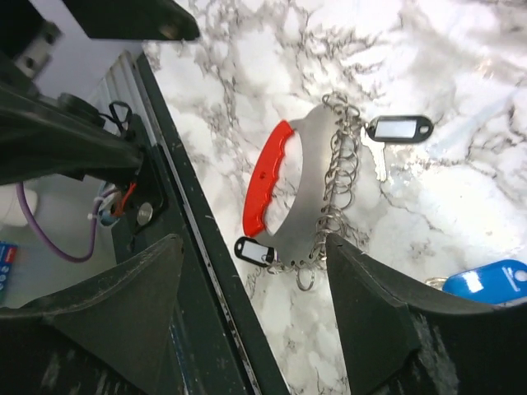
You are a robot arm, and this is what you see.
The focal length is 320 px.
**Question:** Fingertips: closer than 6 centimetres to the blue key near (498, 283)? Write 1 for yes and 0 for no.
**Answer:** 0

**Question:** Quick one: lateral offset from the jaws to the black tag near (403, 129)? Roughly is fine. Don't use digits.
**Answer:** right: eleven centimetres

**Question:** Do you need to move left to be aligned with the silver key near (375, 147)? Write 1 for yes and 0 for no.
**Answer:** 0

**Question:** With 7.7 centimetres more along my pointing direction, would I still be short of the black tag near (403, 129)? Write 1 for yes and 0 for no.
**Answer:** 1

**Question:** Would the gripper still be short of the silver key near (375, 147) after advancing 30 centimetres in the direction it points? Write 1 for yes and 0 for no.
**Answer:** 0

